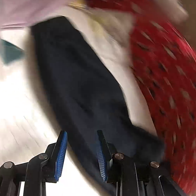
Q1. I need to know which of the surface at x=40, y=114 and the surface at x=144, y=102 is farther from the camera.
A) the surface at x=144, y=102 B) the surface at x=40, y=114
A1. A)

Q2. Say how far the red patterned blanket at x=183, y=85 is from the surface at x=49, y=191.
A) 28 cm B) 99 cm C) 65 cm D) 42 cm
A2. D)

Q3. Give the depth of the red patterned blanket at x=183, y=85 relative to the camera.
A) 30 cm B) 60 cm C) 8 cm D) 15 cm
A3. A)

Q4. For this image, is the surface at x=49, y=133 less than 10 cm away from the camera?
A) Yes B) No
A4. B)

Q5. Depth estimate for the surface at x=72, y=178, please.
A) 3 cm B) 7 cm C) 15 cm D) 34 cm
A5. C)

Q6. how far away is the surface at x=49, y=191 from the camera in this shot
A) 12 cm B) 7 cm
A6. A)

